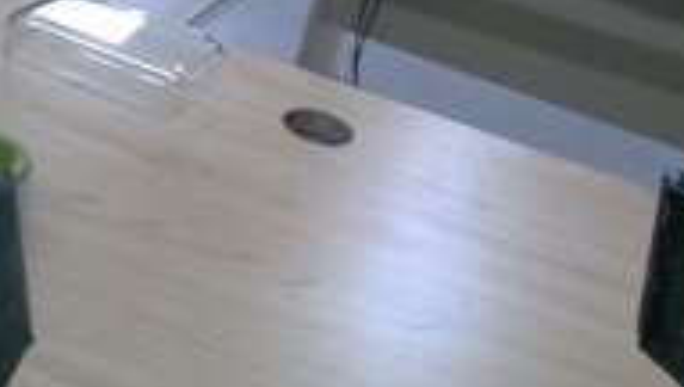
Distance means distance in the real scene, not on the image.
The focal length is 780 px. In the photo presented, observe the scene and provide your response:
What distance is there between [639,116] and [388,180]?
3.707 feet

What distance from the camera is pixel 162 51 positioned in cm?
49.7

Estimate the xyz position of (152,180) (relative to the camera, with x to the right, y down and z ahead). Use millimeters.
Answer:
(-102, -7, 412)

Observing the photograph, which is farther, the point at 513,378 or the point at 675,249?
the point at 513,378

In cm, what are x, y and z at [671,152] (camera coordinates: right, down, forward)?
(61.4, -7.7, 149.7)

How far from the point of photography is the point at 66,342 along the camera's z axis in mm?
302

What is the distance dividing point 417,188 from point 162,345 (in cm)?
21.6

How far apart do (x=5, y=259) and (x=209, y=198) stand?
0.328 metres

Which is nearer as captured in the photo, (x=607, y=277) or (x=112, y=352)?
(x=112, y=352)

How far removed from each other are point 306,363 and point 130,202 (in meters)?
0.129

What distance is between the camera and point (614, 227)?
50.8 cm

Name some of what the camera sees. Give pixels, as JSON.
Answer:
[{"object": "clear box", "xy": [112, 48]}]

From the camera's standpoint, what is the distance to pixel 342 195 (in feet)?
1.483

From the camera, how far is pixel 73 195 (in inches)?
15.09

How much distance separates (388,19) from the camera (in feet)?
4.955

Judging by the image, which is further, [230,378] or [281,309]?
[281,309]

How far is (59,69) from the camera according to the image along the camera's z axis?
48.4 centimetres

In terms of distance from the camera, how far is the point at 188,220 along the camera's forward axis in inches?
15.43
